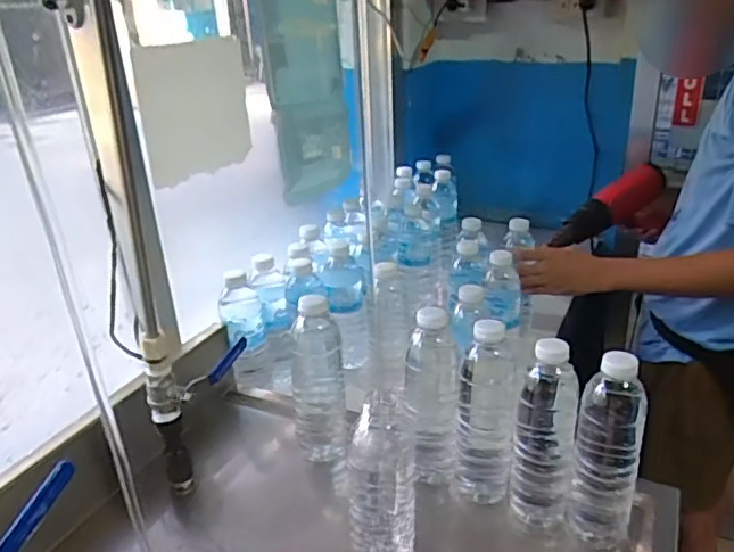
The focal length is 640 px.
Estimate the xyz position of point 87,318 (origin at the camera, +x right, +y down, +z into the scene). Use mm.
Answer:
(-348, 53, 813)

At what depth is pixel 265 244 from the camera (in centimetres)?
97.2

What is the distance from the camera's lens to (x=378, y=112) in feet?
4.61

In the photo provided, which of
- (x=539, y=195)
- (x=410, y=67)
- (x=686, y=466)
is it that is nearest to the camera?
(x=686, y=466)

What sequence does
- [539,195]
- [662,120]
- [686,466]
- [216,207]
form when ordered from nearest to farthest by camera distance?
[216,207] < [686,466] < [539,195] < [662,120]

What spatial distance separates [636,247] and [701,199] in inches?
13.30

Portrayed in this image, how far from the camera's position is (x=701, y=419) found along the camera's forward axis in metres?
1.03

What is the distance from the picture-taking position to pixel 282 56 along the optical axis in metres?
1.02

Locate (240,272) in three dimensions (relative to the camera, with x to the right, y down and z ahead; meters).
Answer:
(-0.173, -0.004, 0.888)

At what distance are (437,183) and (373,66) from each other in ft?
0.95

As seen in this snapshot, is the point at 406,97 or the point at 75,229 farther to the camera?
the point at 406,97

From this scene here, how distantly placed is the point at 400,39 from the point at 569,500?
1.00 m

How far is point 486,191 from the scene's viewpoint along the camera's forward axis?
156.0 cm

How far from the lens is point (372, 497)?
571 mm

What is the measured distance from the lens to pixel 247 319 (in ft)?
3.05

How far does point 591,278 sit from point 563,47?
64.8 cm

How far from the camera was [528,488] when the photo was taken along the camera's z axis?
65.3cm

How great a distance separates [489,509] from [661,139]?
1.72m

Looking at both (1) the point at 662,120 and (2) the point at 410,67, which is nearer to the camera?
(2) the point at 410,67

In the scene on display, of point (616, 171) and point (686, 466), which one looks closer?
point (686, 466)

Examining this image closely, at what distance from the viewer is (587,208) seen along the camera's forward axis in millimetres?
1173

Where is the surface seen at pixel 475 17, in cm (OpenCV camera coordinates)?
(23.7, -56.1, 140.0)

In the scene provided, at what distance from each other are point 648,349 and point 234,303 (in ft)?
2.23
